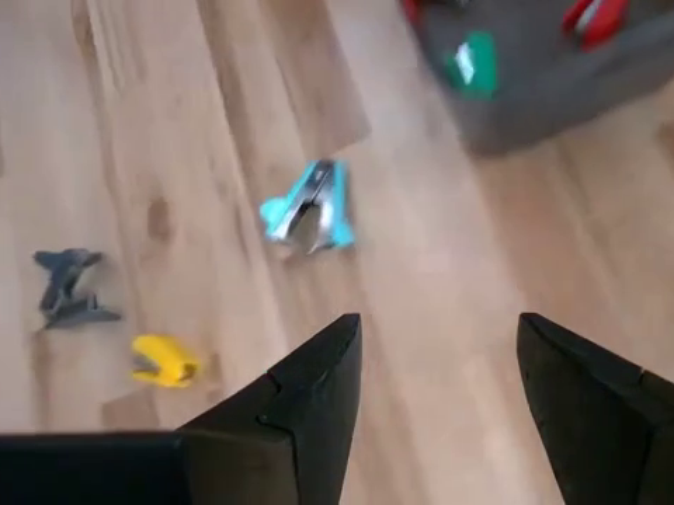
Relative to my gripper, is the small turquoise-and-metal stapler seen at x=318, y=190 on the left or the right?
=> left
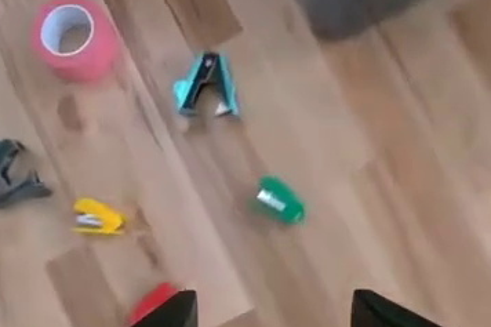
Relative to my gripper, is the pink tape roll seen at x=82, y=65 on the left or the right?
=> left
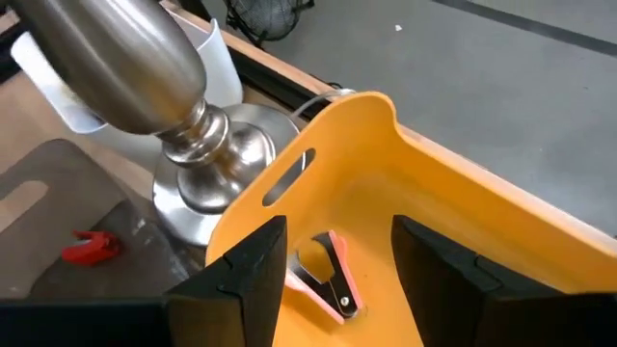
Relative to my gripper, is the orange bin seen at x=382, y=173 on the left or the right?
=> right
